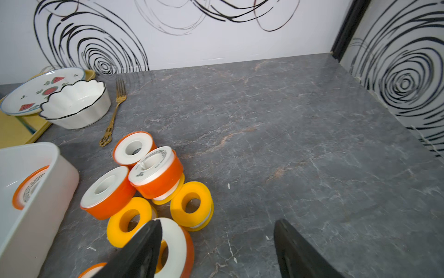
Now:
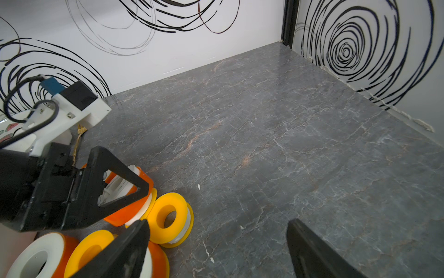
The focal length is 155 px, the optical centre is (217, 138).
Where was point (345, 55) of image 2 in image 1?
[403, 87]
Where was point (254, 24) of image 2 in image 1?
[308, 29]
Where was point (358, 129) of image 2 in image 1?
[404, 172]
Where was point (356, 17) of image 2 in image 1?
[430, 49]
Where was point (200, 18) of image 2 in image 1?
[253, 11]
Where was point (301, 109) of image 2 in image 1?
[343, 134]
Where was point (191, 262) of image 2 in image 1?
[215, 256]
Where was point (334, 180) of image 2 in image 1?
[369, 218]
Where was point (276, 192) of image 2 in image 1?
[306, 213]
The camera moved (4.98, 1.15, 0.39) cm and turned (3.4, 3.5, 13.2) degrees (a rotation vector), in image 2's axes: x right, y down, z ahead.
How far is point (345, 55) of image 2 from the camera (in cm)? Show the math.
Same point in image 1: (403, 87)
Lens distortion: small, but non-square pixels can throw off triangulation
Depth by eye: about 36.9 cm
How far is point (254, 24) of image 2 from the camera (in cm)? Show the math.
Same point in image 1: (308, 29)
Lens distortion: small, but non-square pixels can throw off triangulation
Depth by eye: about 49.0 cm
